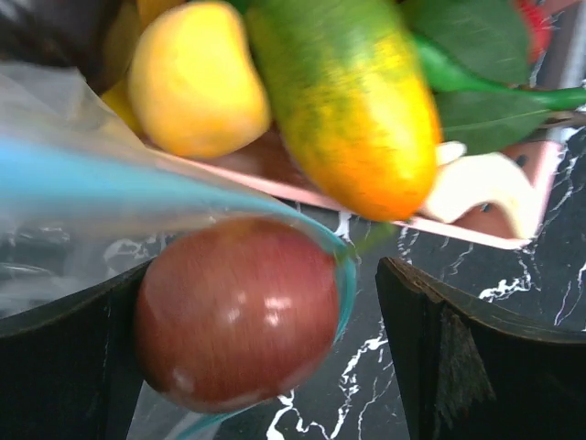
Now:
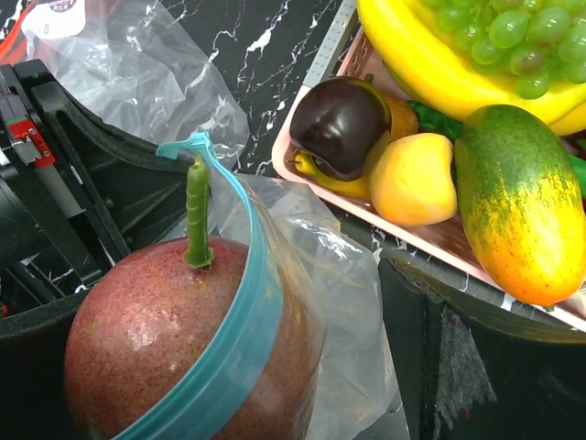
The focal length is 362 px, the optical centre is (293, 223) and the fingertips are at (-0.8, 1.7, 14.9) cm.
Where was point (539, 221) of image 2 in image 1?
[385, 105]
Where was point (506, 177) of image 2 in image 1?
[333, 45]
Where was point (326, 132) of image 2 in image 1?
out of view
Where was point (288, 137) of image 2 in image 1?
out of view
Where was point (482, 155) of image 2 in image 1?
[293, 16]
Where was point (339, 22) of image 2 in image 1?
out of view
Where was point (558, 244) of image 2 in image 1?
[411, 133]
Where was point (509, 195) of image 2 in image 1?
[342, 74]
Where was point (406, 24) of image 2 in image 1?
out of view
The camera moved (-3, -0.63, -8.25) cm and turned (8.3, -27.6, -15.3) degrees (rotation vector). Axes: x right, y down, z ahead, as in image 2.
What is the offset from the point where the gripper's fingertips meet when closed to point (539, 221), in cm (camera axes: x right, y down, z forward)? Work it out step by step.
Match in image 1: (385, 105)
Lens distortion: small
Corrected for the turn = (385, 105) rotated by (-8.3, 27.6, 15.3) degrees = (640, 197)
Parallax in x = 640 − 539 = 101 px
Pixels from centre = 640 − 293 = 347 px
Depth = (focal length × move right − pixels from centre × move ahead) / parallax = (362 × (-3) − 347 × (-8.25)) / 101 = (-1086 − (-2862.75)) / 101 = 1776.75 / 101 = 17.6 cm
Right of the camera ≈ 12.2 cm
Down from the camera ≈ -0.1 cm
Offset = (right, down, depth) − fingertips = (12.2, -0.1, 17.6) − (-0.8, 1.7, 14.9) = (13.0, -1.8, 2.7) cm
Would closing now pinch that exact spot? no
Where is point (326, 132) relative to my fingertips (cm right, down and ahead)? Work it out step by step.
Match in image 1: out of view, so can't triangulate
Depth by eye ≈ 21.7 cm
Right of the camera = (x − centre x) × depth / focal length = (326 − 293) × 21.7 / 362 = 2.0 cm
Down from the camera = (y − centre y) × depth / focal length = (132 − 223) × 21.7 / 362 = -5.5 cm
Offset = (right, down, depth) − fingertips = (2.0, -5.5, 21.7) − (-0.8, 1.7, 14.9) = (2.8, -7.2, 6.8) cm
Would closing now pinch that exact spot? no
